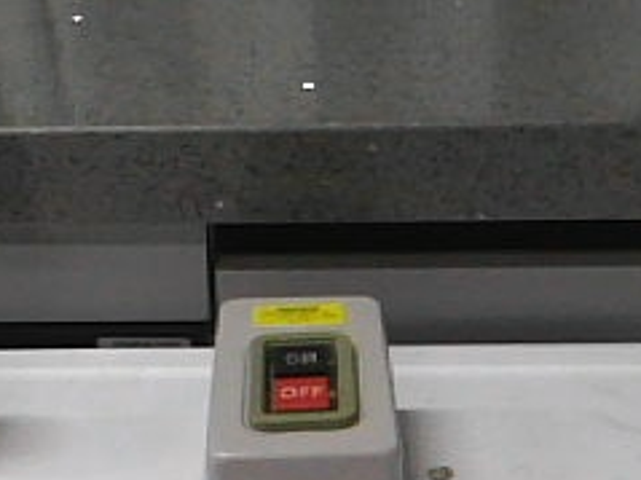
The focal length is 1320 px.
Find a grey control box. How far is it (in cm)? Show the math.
Location: (307, 449)
Endpoints: (207, 441), (400, 441)
Size in pixels = 400 − 207 = 193 px
Real size ≈ 5.6 cm
Distance = focal length × real size ÷ size in pixels = 1320 × 5.6 ÷ 193 = 38.3 cm
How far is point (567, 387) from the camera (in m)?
0.50
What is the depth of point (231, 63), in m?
0.56
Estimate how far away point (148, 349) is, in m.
0.53
